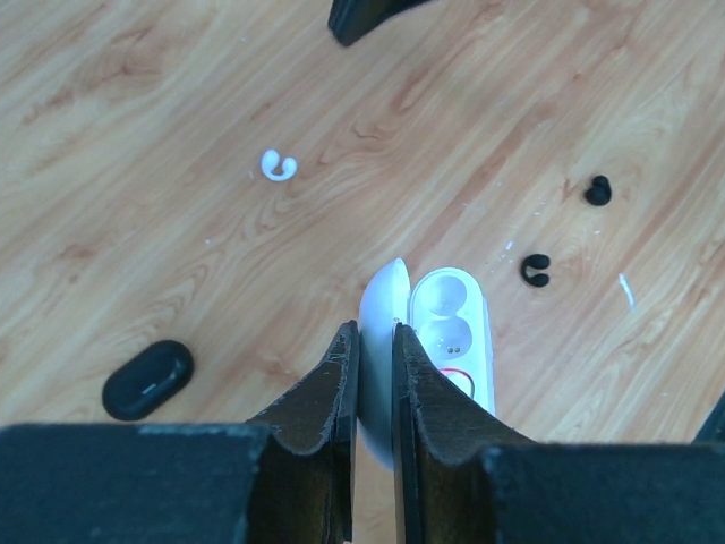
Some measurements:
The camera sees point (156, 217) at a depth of 39 cm.
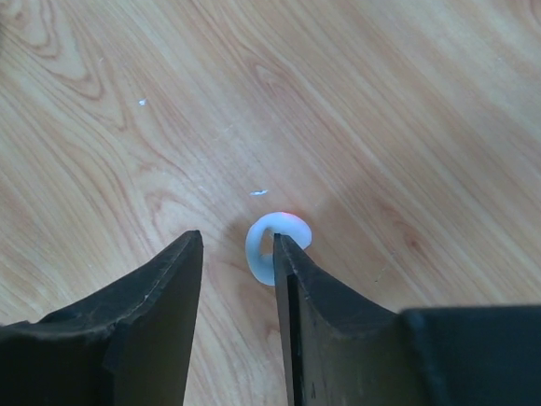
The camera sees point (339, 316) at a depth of 7 cm.
